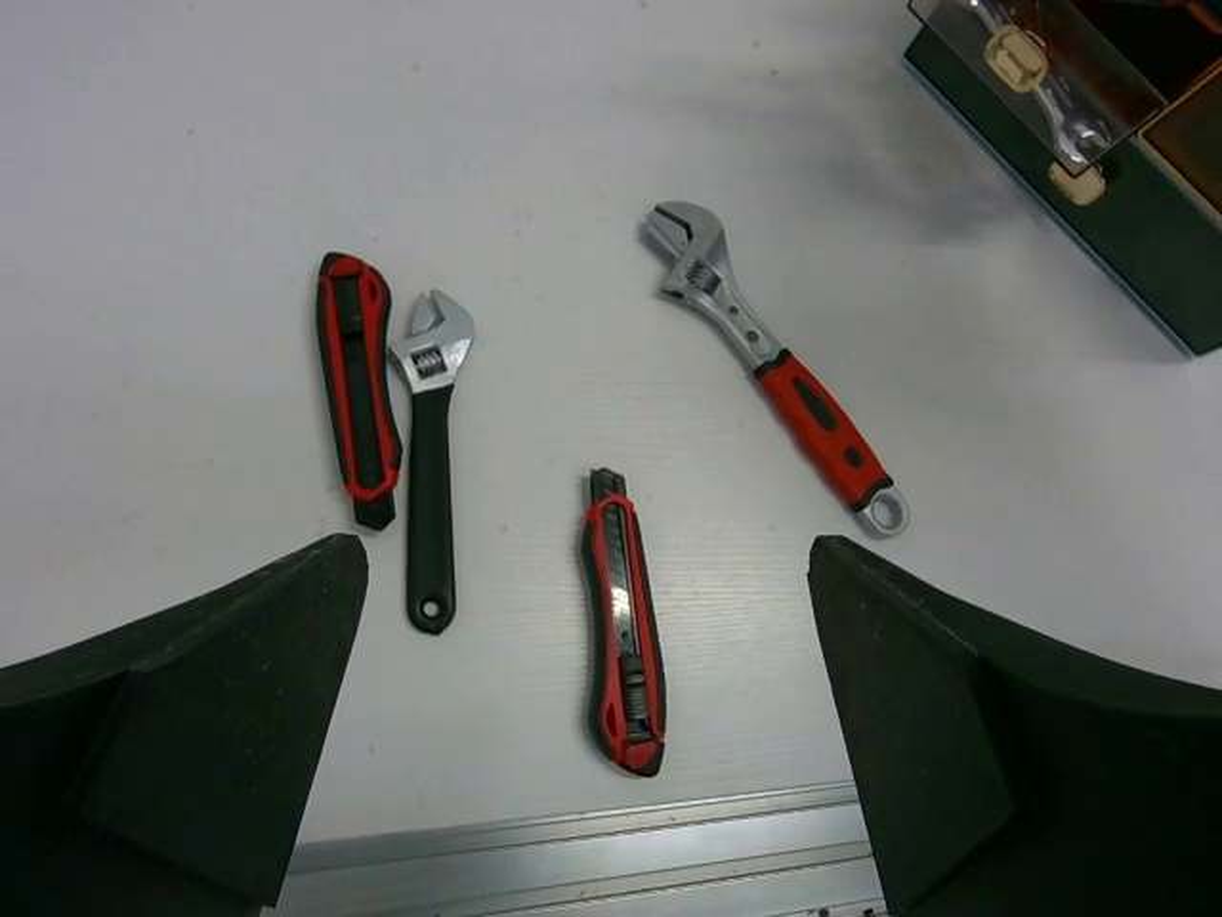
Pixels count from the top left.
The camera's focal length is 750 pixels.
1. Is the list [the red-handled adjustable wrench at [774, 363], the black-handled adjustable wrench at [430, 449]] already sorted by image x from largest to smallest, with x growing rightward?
Yes
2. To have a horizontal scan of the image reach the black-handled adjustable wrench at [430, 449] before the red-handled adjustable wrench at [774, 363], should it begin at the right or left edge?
Left
